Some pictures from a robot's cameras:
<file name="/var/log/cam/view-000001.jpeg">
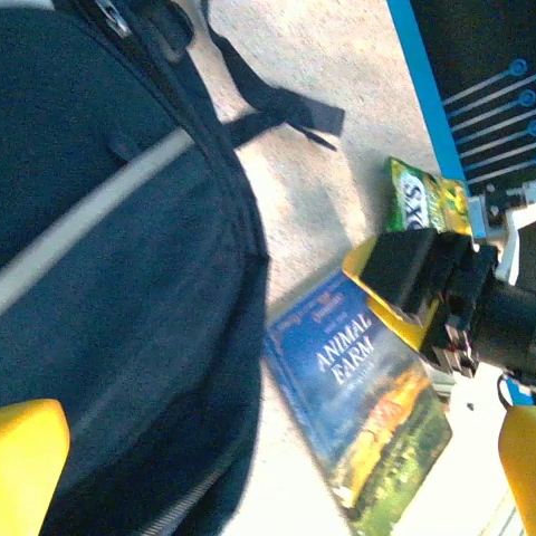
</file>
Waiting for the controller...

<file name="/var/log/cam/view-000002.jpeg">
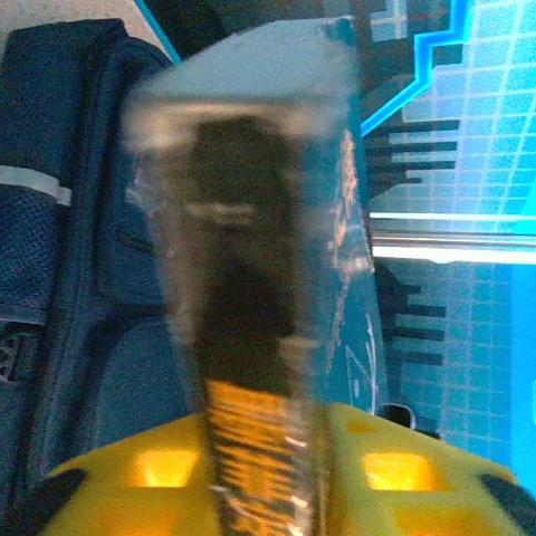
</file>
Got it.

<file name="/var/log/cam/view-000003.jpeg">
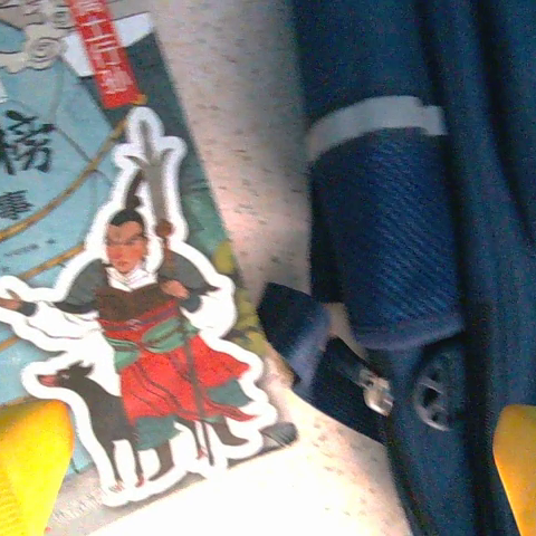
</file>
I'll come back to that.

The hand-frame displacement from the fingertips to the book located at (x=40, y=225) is 8.5cm to the left, 1.7cm up and 7.3cm forward.
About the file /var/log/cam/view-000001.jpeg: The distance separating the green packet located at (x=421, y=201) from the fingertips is 38.7cm.
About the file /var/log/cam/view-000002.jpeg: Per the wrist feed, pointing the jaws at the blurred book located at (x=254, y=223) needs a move up.
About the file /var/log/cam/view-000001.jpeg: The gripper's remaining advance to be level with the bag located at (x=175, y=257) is 12.0cm.
